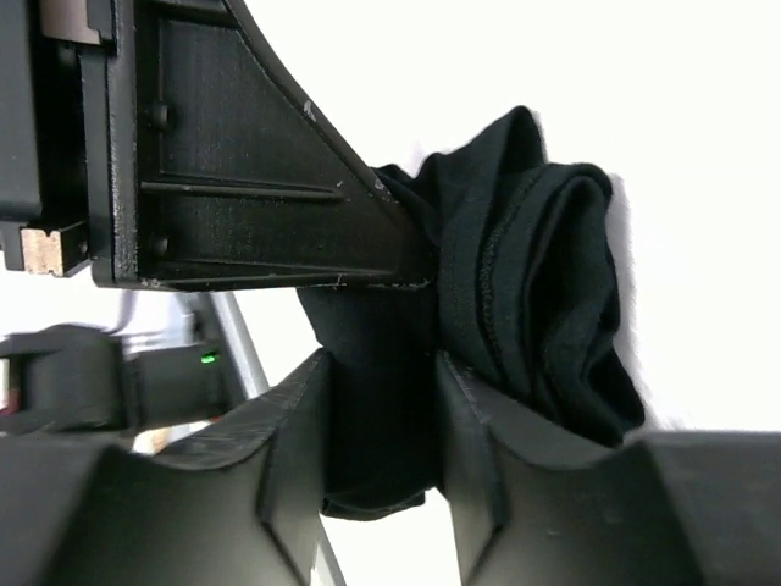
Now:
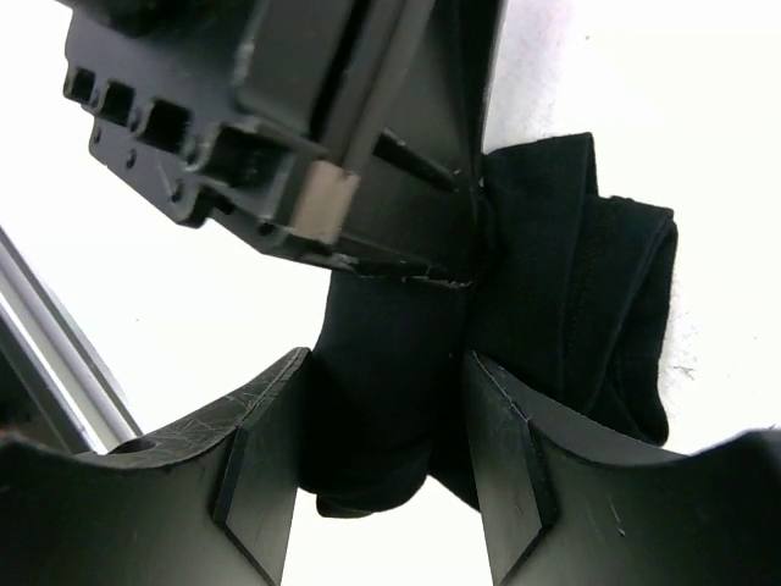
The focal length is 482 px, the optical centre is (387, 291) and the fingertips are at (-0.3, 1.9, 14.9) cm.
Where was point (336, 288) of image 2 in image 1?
[304, 301]
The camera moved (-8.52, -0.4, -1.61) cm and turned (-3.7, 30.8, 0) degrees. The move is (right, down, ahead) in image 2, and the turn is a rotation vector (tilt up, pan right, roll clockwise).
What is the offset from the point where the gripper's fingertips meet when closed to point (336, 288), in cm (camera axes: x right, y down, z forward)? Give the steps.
In image 1: (304, 301)
Lens distortion: small
Without the rotation = (304, 301) rotated by (3.7, -30.8, 0) degrees = (-26, 267)
Parallax in x = -26 − 336 = -362 px
Pixels from centre = -26 − 387 = -413 px
Depth = (focal length × move right − pixels from centre × move ahead) ÷ parallax = (482 × (-8.52) − (-413) × (-1.61)) ÷ (-362) = (-4106.64 − 664.93) ÷ (-362) = -4771.57 ÷ (-362) = 13.2 cm
Right of the camera = (x − centre x) × depth ÷ focal length = (336 − 387) × 13.2 ÷ 482 = -1.4 cm
Down from the camera = (y − centre y) × depth ÷ focal length = (288 − 291) × 13.2 ÷ 482 = -0.1 cm
From the fingertips = (right, down, depth) − fingertips = (-1.4, -0.1, 13.2) − (-0.3, 1.9, 14.9) = (-1.1, -2.0, -1.7) cm
Would closing now pinch that exact spot? no
